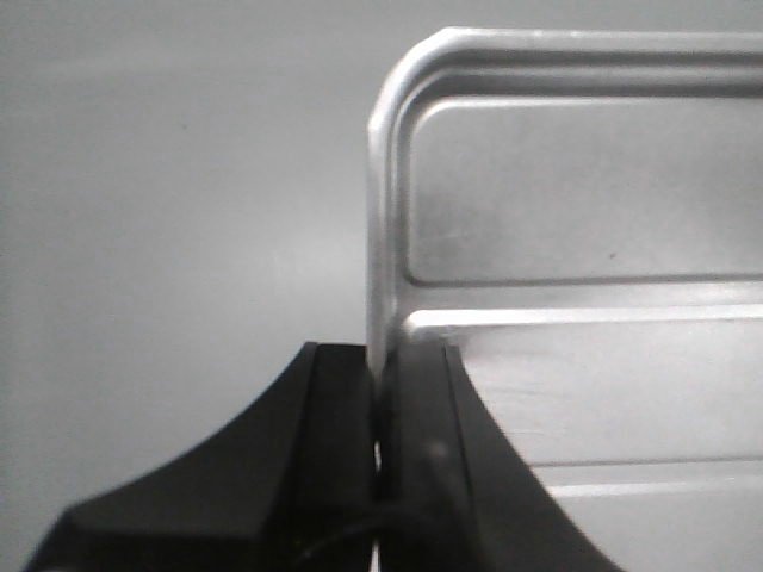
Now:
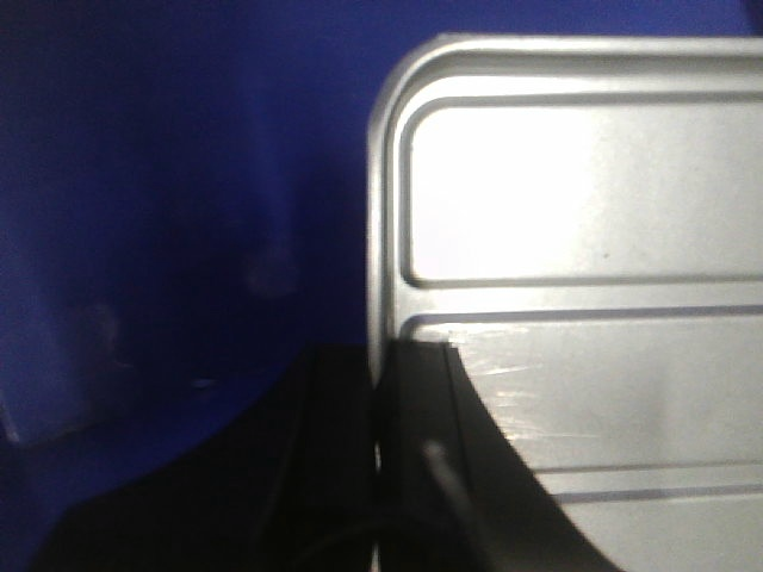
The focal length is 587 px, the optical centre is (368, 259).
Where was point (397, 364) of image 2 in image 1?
[398, 363]
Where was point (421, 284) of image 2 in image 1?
[422, 283]
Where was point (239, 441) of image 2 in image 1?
on the gripper
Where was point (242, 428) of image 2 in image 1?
on the gripper
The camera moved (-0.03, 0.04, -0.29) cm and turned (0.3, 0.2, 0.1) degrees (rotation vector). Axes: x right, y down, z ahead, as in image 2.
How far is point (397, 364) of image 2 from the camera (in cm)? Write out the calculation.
Match in image 1: (398, 363)
Lens distortion: small
Without the rotation = (398, 363) rotated by (-0.3, -0.2, -0.1) degrees = (396, 366)
Parallax in y = 366 - 364 = 2 px, too small to triangulate
Depth by eye ≈ 10.5 cm
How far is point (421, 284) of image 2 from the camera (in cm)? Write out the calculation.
Match in image 1: (422, 283)
Lens distortion: small
Without the rotation = (422, 283) rotated by (-0.3, -0.2, -0.1) degrees = (420, 286)
Parallax in y = 286 - 284 = 2 px, too small to triangulate
Depth by eye ≈ 12.7 cm
